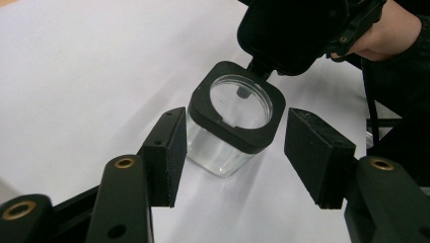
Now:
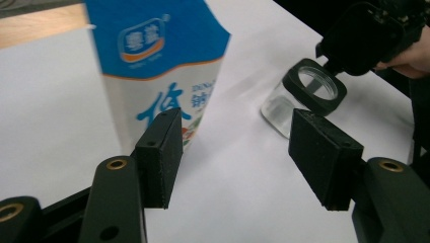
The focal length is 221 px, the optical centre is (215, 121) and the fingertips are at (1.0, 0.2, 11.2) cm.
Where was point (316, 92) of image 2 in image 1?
[245, 112]
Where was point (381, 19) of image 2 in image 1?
out of view
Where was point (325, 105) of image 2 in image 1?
[254, 140]
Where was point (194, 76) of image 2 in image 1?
out of view
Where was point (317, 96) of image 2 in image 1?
[242, 127]
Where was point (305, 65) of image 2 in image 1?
[221, 75]
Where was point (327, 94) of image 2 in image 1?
[260, 111]
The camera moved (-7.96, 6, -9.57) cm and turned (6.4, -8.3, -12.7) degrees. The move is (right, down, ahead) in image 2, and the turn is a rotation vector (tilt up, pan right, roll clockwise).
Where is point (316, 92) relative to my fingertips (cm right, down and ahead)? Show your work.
Same point in image 1: (245, 112)
Lens distortion: small
With the camera's turn undone = (245, 112) rotated by (-6.4, 8.3, 12.7) degrees = (277, 147)
Shift in y = 147 - 92 = 55 px
Pixels from centre = 147 - 121 = 26 px
Depth = (focal length · move down - pixels from centre · move ahead) / shift = (221 · 6 - 26 · (-9.57)) / 55 = (1326 - (-248.82)) / 55 = 1574.82 / 55 = 28.6 cm
Right of the camera ≈ 13.3 cm
Down from the camera ≈ -3.8 cm
From the fingertips = (right, down, depth) - fingertips = (13.3, -3.8, 28.6) - (1.0, 0.2, 11.2) = (12.3, -4.0, 17.4) cm
Between the fingers? no
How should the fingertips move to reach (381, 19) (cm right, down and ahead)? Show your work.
Same point in image 1: out of view, so can't triangulate
Depth ≈ 25.7 cm
Right of the camera ≈ 19.6 cm
Down from the camera ≈ -12.0 cm
From the fingertips = (right, down, depth) - fingertips = (19.6, -12.0, 25.7) - (1.0, 0.2, 11.2) = (18.6, -12.2, 14.5) cm
Between the fingers? no
